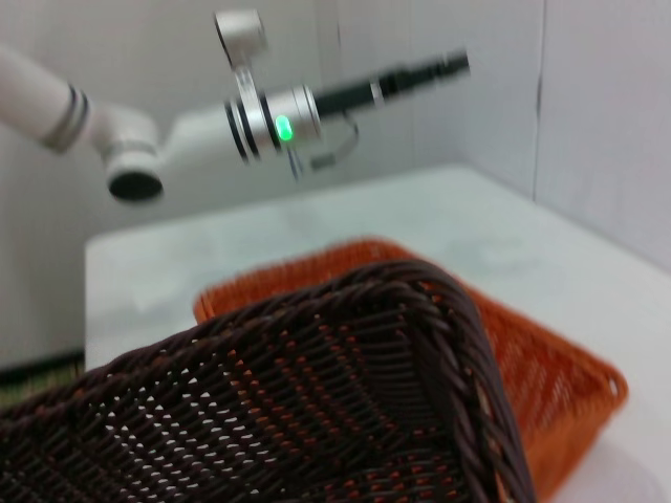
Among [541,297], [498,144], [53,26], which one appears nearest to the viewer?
[541,297]

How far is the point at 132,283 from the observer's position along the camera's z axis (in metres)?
0.76

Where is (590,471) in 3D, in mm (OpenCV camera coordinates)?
(174, 153, 451)

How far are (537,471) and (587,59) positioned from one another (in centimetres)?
53.3

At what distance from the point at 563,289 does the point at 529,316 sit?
67 mm

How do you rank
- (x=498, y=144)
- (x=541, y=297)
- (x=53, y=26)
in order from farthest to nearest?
(x=53, y=26)
(x=498, y=144)
(x=541, y=297)

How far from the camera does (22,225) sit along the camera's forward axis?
1519 millimetres

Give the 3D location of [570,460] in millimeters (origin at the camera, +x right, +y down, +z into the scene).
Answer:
(137, 125, 386)

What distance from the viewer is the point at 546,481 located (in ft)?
1.26

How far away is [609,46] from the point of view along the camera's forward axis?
2.282ft

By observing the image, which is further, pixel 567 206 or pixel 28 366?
pixel 28 366

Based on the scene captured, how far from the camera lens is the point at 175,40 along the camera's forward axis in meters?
1.43

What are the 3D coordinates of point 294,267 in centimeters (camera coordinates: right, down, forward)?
(-4.4, 1.3, 58.0)

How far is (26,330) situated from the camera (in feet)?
5.40

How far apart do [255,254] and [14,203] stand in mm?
952

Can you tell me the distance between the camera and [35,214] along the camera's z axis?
1.52 meters

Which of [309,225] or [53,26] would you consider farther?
[53,26]

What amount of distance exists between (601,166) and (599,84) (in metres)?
0.09

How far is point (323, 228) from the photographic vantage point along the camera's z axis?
2.813 feet

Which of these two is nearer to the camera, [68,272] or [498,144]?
[498,144]

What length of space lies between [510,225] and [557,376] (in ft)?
1.36

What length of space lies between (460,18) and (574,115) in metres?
0.26

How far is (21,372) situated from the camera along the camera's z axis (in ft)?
5.54
